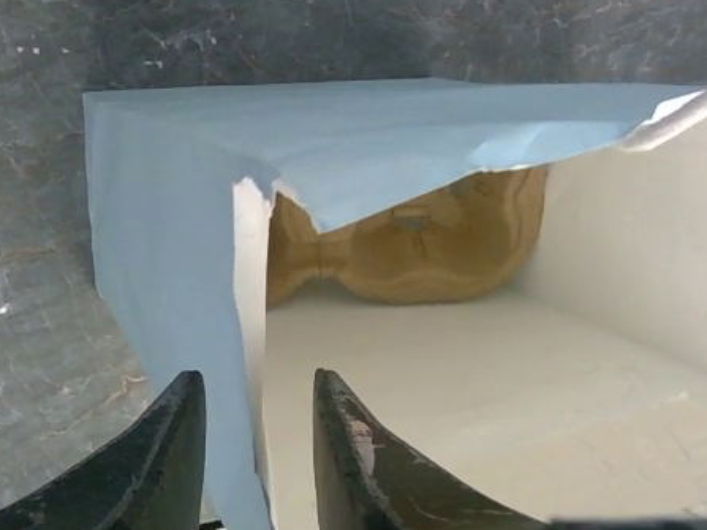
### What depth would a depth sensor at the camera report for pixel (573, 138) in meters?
Seen from the camera, pixel (573, 138) lies at a depth of 0.141 meters.

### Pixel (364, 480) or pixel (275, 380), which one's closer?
Out of pixel (275, 380) and pixel (364, 480), closest to the camera is pixel (364, 480).

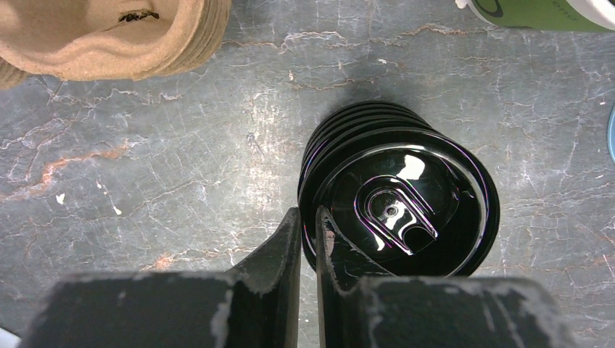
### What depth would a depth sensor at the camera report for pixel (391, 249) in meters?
Seen from the camera, pixel (391, 249) lies at a depth of 0.161 meters.

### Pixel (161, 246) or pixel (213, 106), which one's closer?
Out of pixel (213, 106) and pixel (161, 246), closest to the camera is pixel (213, 106).

